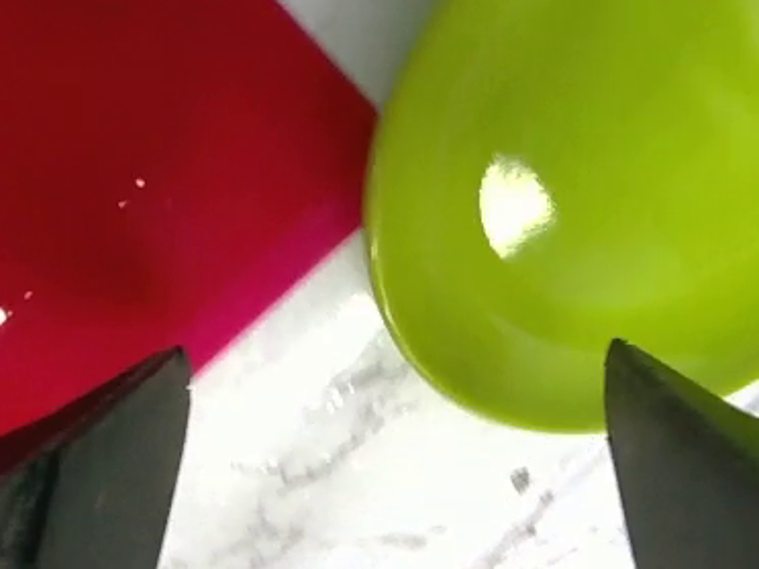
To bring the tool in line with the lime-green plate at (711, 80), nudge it right.
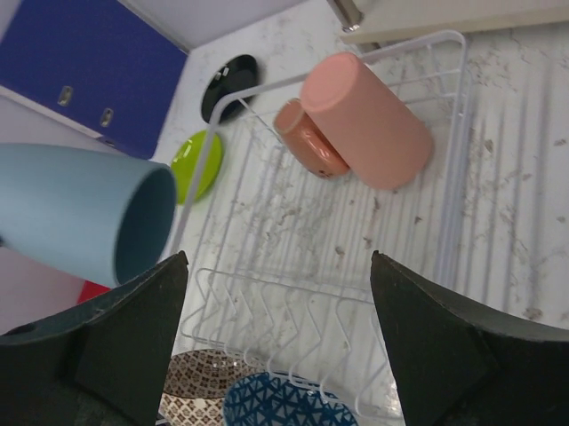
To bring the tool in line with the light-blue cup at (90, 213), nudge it left.
